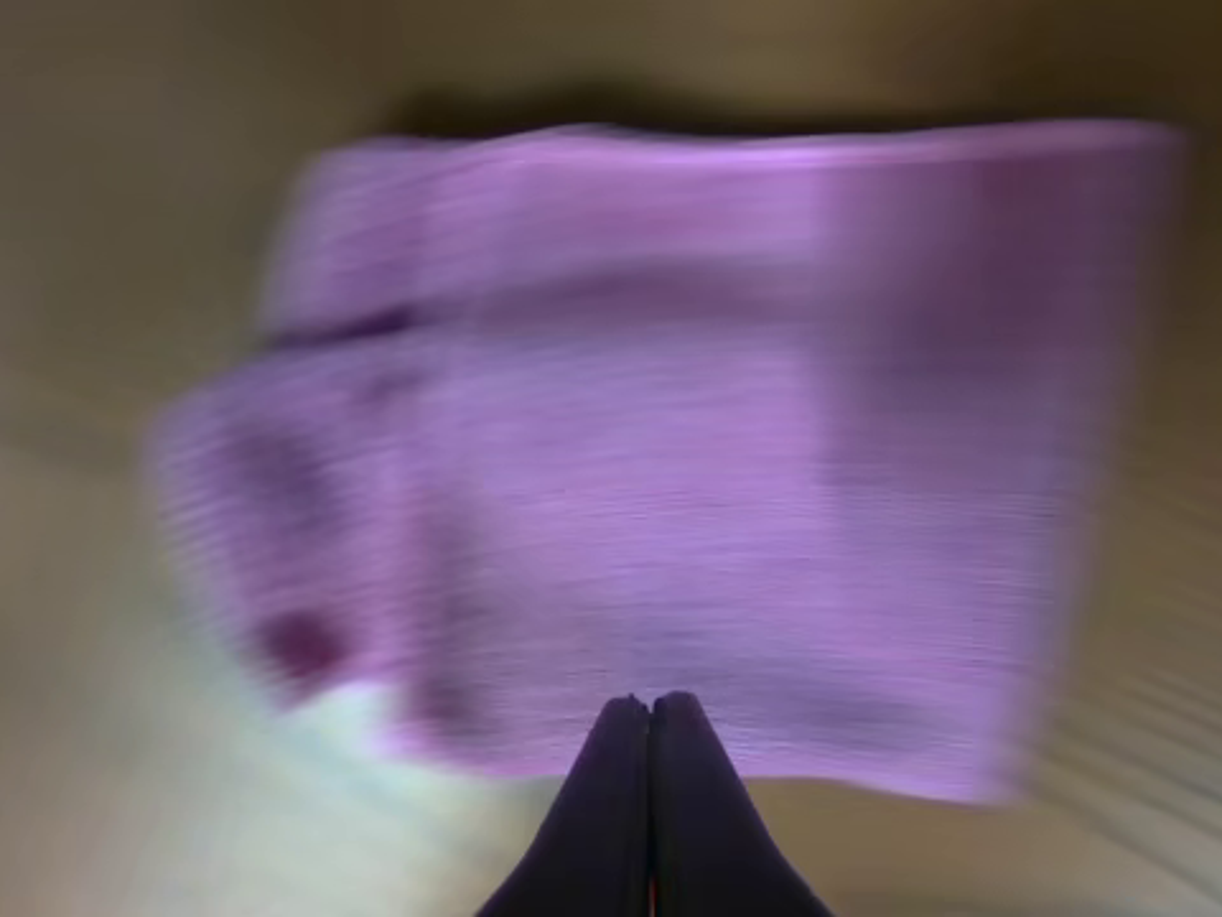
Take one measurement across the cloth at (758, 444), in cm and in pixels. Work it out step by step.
Real size: about 20.6 cm
Edges: (168, 412), (1101, 464)
Size in the image = sqrt((1101 - 168)^2 + (464 - 412)^2) = 934 px
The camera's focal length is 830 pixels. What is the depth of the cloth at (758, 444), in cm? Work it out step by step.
Depth = focal length * real size / size in the image = 830 * 20.6 / 934 = 18.3 cm
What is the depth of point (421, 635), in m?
0.201
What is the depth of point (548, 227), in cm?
16.6
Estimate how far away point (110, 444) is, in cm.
19.3
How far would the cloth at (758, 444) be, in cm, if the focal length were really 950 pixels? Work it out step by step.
Depth = focal length * real size / size in the image = 950 * 20.6 / 934 = 21.0 cm
